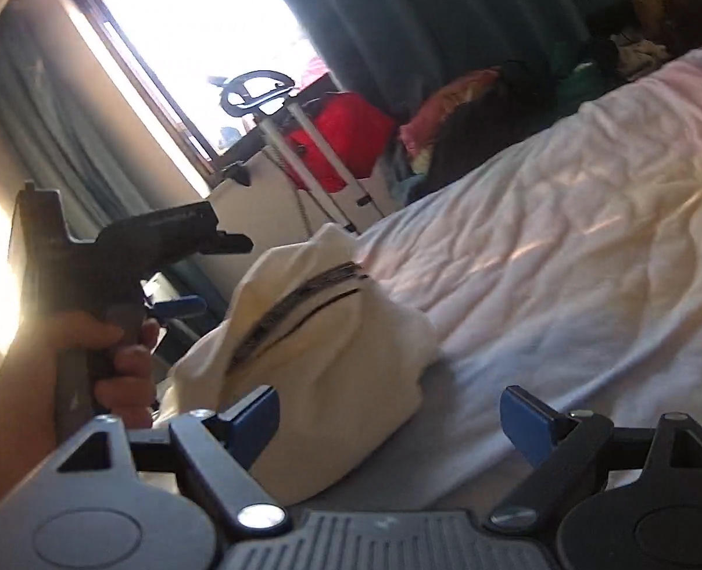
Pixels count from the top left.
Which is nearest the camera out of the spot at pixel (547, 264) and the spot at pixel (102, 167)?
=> spot at pixel (547, 264)
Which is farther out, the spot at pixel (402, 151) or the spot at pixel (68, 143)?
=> spot at pixel (68, 143)
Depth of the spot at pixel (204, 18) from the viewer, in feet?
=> 5.3
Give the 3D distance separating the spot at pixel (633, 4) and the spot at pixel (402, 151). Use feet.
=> 3.4
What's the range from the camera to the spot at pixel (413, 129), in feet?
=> 4.4
